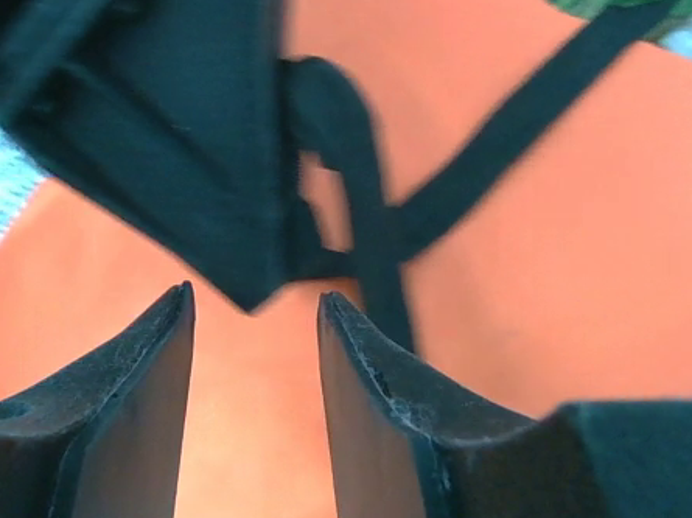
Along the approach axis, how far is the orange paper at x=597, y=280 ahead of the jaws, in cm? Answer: It's 6.2 cm.
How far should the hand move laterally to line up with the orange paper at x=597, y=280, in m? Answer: For the orange paper at x=597, y=280: 0.139 m to the right.
